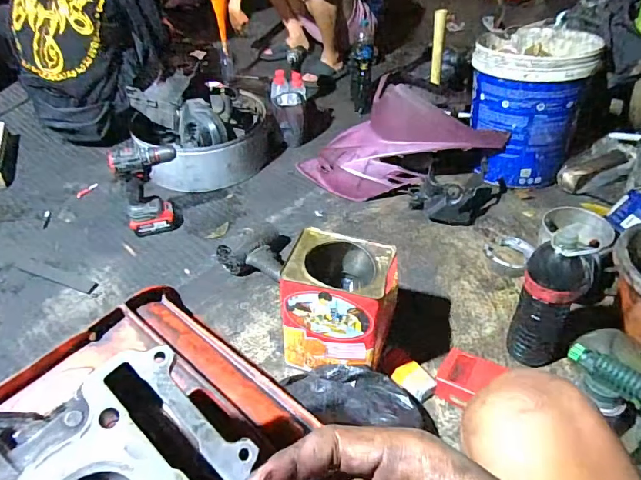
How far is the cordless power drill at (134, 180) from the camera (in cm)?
114.3
